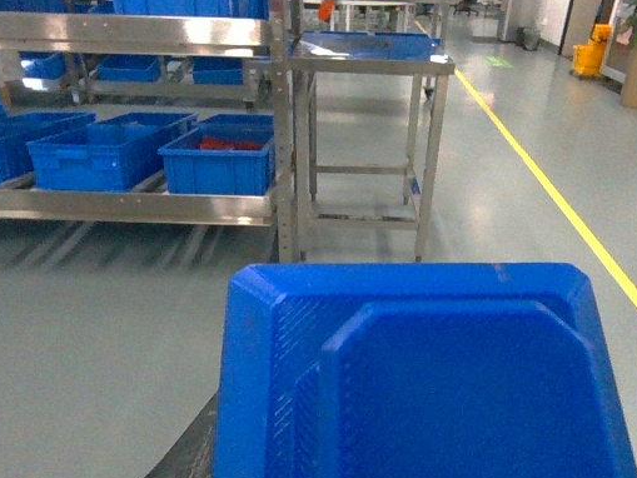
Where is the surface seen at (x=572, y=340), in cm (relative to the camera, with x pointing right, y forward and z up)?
(3.2, 6.1, -1.3)

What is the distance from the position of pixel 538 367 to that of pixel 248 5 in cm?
176.6

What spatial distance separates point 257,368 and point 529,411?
34mm

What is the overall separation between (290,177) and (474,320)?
5.844ft

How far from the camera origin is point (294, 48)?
1849mm

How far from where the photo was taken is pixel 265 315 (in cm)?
6.5

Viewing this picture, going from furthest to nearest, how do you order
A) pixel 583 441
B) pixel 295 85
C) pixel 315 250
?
1. pixel 315 250
2. pixel 295 85
3. pixel 583 441

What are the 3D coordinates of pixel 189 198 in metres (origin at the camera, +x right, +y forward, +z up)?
(-0.432, 1.739, 0.136)

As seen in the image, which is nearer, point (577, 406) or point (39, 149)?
point (577, 406)

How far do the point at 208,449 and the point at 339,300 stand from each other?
0.095 feet

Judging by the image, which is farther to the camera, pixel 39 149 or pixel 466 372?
pixel 39 149

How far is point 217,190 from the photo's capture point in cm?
175.6

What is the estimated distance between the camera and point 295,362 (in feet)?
0.207

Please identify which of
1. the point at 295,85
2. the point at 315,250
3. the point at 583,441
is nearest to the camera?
the point at 583,441

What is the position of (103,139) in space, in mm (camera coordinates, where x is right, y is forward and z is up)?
(-878, 2135, 406)

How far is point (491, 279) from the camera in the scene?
6.6 centimetres

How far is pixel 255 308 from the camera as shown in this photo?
0.066 metres

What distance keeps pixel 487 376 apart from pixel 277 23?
1.643 metres

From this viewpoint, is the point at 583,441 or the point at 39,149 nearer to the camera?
the point at 583,441

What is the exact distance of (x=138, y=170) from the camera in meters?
1.900

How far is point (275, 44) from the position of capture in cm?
159.5

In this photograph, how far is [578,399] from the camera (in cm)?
6.0

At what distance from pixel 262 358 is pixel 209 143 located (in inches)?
83.33
